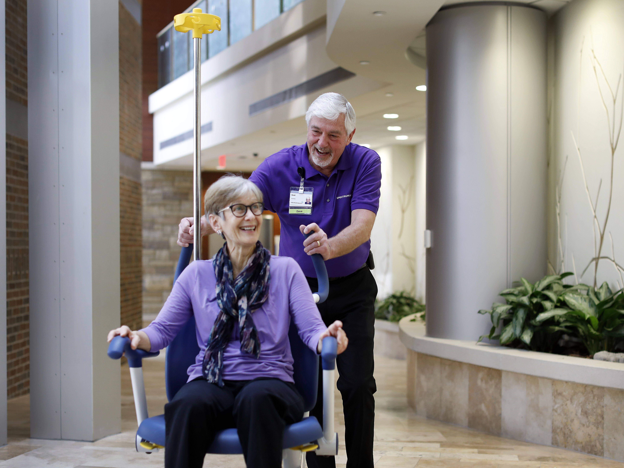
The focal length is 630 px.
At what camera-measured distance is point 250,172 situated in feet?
47.8

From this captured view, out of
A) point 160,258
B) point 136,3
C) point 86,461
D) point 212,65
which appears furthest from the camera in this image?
point 160,258

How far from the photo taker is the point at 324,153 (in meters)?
2.30

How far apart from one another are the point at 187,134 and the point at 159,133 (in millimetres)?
1554

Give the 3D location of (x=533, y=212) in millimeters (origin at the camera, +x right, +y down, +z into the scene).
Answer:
(1552, -153, 4372)

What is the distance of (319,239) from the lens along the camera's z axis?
1.98 metres

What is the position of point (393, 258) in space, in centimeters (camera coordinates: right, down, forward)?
(127, 38, 986)

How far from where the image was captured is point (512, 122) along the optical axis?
4313mm

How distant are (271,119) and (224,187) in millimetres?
6497

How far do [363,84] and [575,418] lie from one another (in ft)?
12.8

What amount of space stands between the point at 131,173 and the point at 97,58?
139 inches

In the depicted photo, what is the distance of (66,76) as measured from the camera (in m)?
3.67

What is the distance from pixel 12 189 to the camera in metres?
4.90

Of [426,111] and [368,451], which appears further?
[426,111]

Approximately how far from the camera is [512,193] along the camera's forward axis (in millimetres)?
4309

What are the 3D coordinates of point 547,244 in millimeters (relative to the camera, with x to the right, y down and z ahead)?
(1733, 75, 4583)

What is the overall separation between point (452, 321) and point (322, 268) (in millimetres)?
2565

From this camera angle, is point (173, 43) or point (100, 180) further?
point (173, 43)

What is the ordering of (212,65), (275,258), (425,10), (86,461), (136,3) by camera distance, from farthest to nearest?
1. (212,65)
2. (136,3)
3. (425,10)
4. (86,461)
5. (275,258)

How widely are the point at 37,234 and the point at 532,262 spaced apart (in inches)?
127

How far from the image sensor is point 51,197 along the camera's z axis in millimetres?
3682

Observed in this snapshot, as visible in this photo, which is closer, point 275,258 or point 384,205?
point 275,258

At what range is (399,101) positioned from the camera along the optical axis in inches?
268
